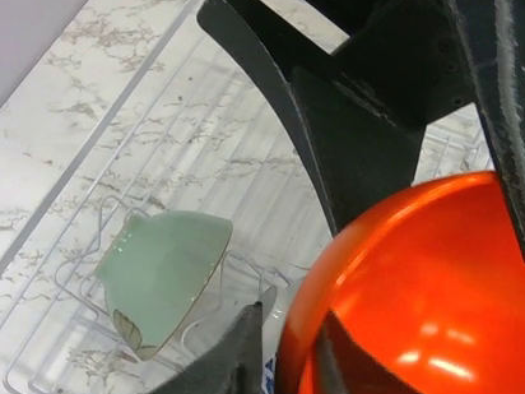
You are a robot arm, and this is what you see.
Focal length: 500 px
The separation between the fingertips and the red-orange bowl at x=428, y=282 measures 0.05 m.
